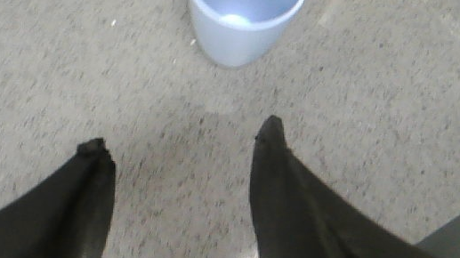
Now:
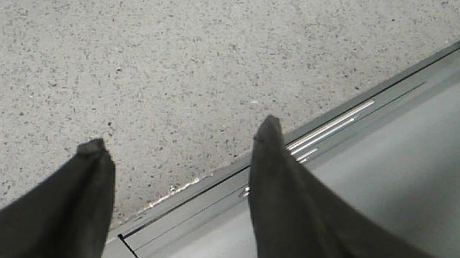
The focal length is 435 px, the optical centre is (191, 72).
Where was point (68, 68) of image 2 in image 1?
hidden
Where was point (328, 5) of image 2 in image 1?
[355, 158]
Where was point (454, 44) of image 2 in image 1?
out of view
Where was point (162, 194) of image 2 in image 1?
out of view
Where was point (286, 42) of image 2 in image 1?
hidden
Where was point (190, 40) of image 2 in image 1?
[213, 207]
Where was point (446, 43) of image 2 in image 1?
out of view
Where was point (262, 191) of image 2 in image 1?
on the gripper
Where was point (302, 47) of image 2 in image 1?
hidden
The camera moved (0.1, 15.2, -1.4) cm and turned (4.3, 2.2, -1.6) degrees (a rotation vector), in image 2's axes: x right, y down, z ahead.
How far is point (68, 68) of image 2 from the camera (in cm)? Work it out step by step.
In image 1: hidden, so can't triangulate
Depth ~ 32.1 cm
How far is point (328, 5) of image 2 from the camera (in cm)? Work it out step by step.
In image 1: (355, 158)
Lens distortion: small
With the camera's turn undone = (355, 158) rotated by (-4.3, -2.2, 1.6) degrees = (336, 195)
Disparity in y = 195 - 5 = 190 px
Pixels from centre = 195 - 72 = 123 px
Depth = (focal length * move down - pixels from centre * move ahead) / disparity = (435 * 15.2 - 123 * (-1.4)) / 190 = (6612 - (-172.2)) / 190 = 6784.2 / 190 = 35.7 cm
